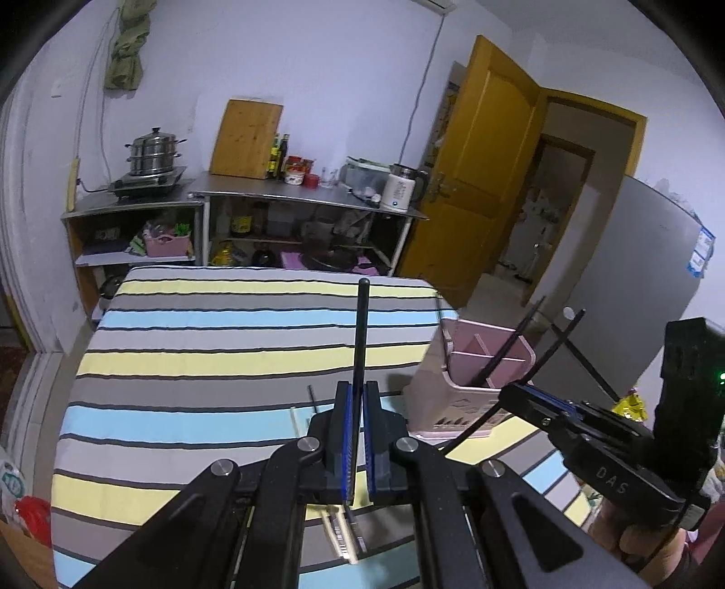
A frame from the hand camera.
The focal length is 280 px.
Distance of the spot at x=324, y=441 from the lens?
Looking through the camera, the spot at x=324, y=441 is about 8.2 centimeters away.
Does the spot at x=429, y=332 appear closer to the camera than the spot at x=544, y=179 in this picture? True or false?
True.
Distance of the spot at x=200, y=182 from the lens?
The camera is separated from the spot at x=200, y=182 by 103.0 centimeters.
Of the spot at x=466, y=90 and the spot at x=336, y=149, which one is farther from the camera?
Looking at the spot at x=336, y=149 and the spot at x=466, y=90, the one further back is the spot at x=336, y=149.
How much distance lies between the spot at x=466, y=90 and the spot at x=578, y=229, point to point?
As the crow flies, the spot at x=466, y=90 to the spot at x=578, y=229 is 198.2 centimeters.
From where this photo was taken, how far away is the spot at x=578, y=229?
The distance between the lens and the spot at x=578, y=229 is 208.3 centimeters.
